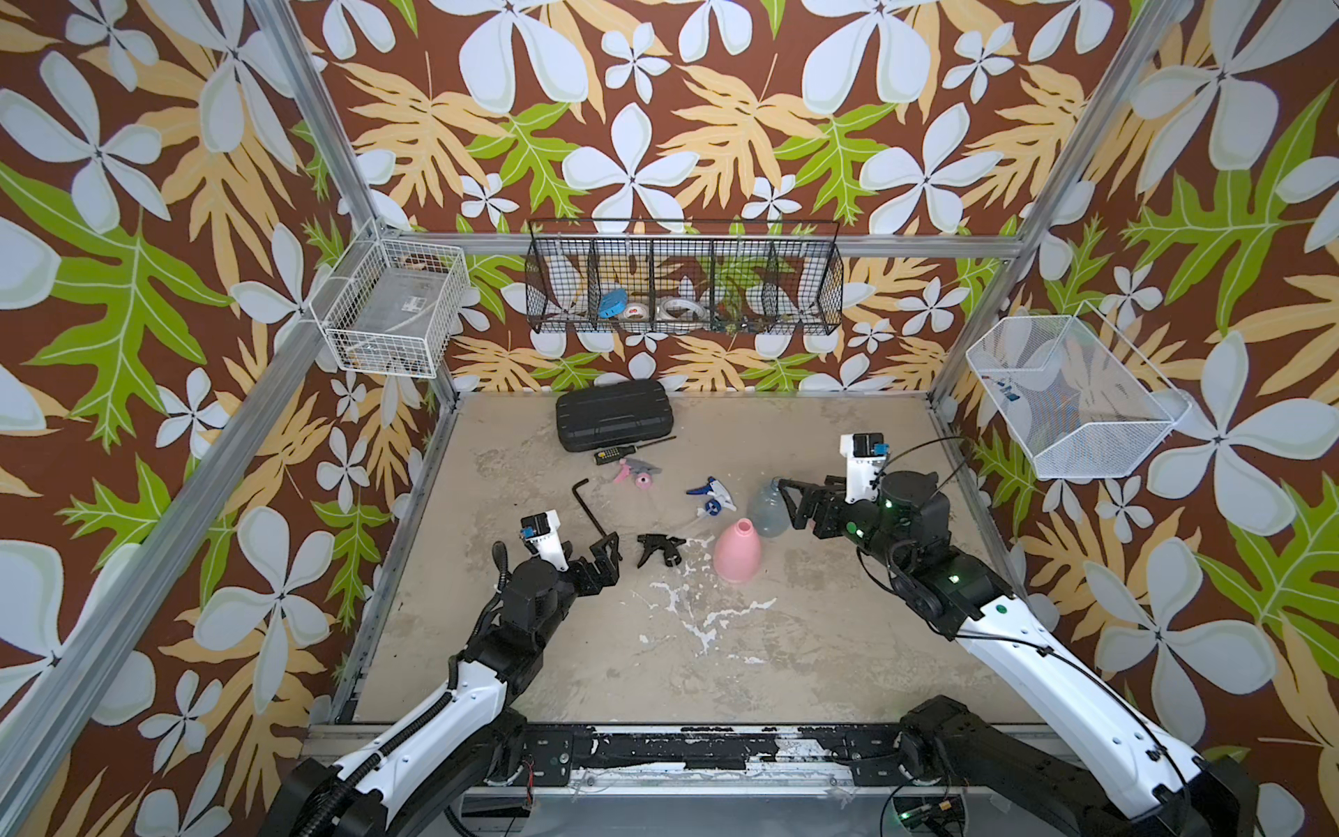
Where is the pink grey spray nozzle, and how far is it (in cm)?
(643, 472), 106.9 cm
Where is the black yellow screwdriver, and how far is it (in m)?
(613, 454), 1.097 m
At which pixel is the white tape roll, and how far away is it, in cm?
(683, 307), 100.5 cm
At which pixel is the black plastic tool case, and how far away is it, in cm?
(621, 413), 111.4 cm
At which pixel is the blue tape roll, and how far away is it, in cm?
(610, 302), 98.9 cm
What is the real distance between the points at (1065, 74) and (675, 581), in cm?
100.5
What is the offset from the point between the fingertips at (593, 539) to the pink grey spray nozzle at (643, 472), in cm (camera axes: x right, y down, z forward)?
7.1, -9.9, 22.5
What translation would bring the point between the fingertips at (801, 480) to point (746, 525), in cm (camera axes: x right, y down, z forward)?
-6.8, 8.1, 9.4
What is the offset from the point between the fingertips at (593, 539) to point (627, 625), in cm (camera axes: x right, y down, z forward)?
5.1, 16.3, 6.0
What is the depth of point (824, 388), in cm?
126.9
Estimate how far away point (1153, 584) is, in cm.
71.1
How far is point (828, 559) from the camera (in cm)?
96.5
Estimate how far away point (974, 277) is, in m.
1.031
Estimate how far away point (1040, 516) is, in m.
0.924
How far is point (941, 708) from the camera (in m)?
0.680
